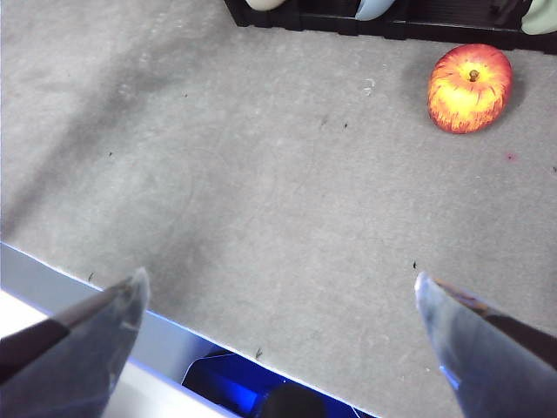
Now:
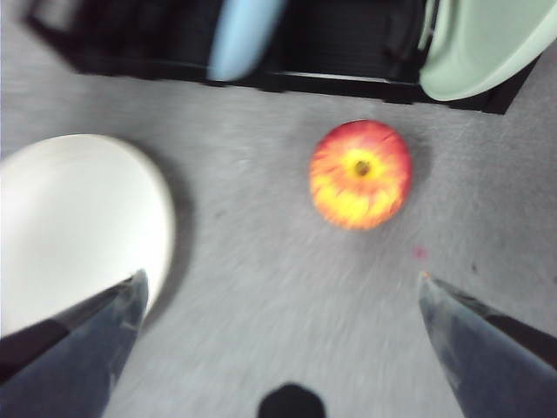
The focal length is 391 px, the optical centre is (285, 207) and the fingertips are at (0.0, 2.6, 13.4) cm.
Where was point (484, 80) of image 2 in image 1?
out of view
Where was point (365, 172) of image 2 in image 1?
[476, 77]
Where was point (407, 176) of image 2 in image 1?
[509, 82]
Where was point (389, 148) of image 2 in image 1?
[496, 61]
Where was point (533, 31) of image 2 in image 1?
out of view
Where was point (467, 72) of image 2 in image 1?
out of view
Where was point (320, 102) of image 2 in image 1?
[434, 47]
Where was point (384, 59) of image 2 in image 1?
[491, 16]
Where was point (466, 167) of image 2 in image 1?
[555, 97]
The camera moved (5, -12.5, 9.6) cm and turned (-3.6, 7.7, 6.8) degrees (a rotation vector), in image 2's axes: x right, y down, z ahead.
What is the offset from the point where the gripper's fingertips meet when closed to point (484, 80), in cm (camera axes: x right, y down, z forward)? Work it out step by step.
Match in image 1: out of view, so can't triangulate
Depth by eye ≈ 21.7 cm
Right of the camera ≈ 10.9 cm
Down from the camera ≈ -7.0 cm
From the fingertips = (right, down, depth) − fingertips = (10.9, -7.0, 21.7) − (0.0, 2.6, 13.4) = (10.9, -9.6, 8.3) cm
If I closed now, would that point be between the fingertips? no
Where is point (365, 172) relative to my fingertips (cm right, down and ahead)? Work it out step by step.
Match in image 1: (476, 77)
Lens distortion: small
Corrected for the turn = (476, 77) rotated by (3.6, -7.7, -6.8) degrees = (401, 38)
Parallax in y = 38 − 172 = -134 px
Pixels from centre = 38 − 207 = -169 px
Depth = (focal length × move down − pixels from centre × move ahead) / parallax = (391 × (-12.5) − (-169) × 9.6) / (-134) = (-4887.5 − (-1622.4)) / (-134) = -3265.1 / (-134) = 24.4 cm
Right of the camera = (x − centre x) × depth / focal length = (365 − 285) × 24.4 / 391 = 5.0 cm
Down from the camera = (y − centre y) × depth / focal length = (172 − 207) × 24.4 / 391 = -2.2 cm
From the fingertips = (right, down, depth) − fingertips = (5.0, -2.2, 24.4) − (0.0, 2.6, 13.4) = (5.0, -4.8, 11.0) cm
If I closed now, would that point be between the fingertips? no
